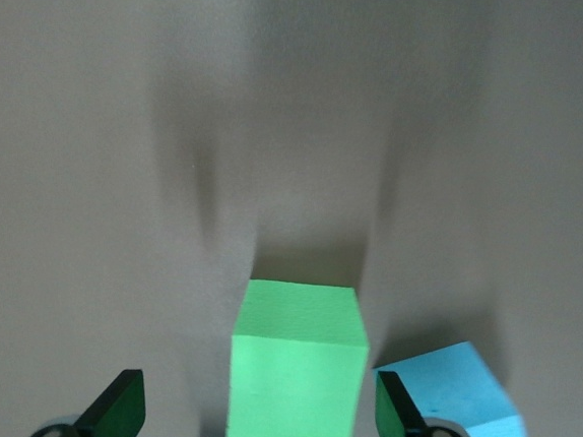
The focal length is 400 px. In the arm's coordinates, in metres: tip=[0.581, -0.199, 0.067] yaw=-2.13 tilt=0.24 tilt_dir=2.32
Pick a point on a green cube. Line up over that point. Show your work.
Green cube: at (297, 376)
Going straight down, the gripper lands at: (263, 373)
Offset right in the picture ≈ 0.015 m
Offset up in the picture ≈ -0.001 m
Picture right, in the arm's axes = (cos(yaw), sin(yaw)) = (cos(-2.13), sin(-2.13)) = (-0.531, -0.848)
Picture up, in the arm's axes = (-sin(yaw), cos(yaw)) = (0.848, -0.531)
Move = offset right · picture right + offset up · picture up = 0.015 · (-0.531, -0.848) + (-0.001) · (0.848, -0.531) = (-0.009, -0.012) m
Target = tip + move = (0.581, -0.199) + (-0.009, -0.012) = (0.572, -0.211) m
Length of the move = √((-0.009)² + (-0.012)²) = 0.015 m
Lined up to begin with (within 0.02 m)? 0.015 < 0.02, so yes
